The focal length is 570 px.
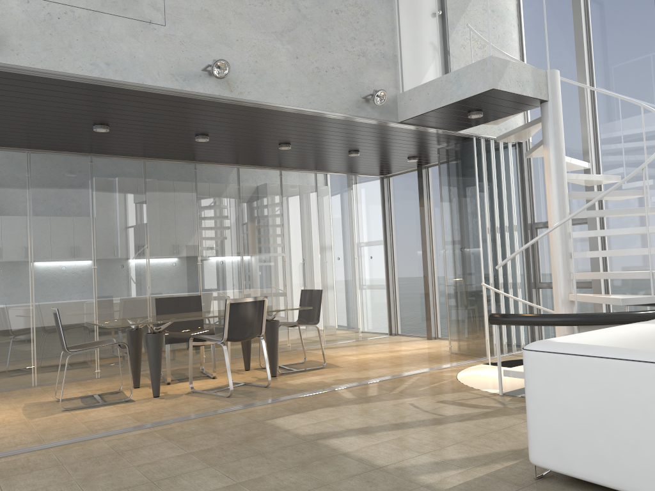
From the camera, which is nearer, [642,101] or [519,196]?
[642,101]

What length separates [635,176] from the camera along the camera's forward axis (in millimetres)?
6308

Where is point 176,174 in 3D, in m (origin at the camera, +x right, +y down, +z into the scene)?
(-2.00, -0.93, 7.49)

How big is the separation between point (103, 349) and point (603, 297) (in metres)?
5.47

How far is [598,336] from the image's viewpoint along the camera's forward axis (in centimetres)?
314

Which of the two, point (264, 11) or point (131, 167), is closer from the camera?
point (264, 11)

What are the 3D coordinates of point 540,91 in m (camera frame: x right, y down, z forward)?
(2.07, -1.49, 5.50)

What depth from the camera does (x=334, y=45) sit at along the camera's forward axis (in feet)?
18.6

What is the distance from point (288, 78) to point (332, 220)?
12.6ft

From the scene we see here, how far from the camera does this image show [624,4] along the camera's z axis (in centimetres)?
638

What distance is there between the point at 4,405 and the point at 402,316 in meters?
5.90

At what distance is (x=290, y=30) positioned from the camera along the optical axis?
5.37m

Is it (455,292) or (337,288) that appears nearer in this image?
(455,292)

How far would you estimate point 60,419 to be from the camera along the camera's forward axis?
4810 mm

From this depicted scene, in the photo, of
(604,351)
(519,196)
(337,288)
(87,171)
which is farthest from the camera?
(337,288)

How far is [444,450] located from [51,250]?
5.14 meters

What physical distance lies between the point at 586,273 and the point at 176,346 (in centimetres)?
495

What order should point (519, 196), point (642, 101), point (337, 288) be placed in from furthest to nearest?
point (337, 288)
point (519, 196)
point (642, 101)

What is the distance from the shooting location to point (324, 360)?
671 centimetres

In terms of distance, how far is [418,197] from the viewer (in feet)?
29.8

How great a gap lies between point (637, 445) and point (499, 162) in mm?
5133

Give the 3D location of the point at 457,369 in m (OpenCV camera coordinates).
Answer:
(1.41, 1.35, 6.14)

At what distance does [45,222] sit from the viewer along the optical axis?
21.5 feet
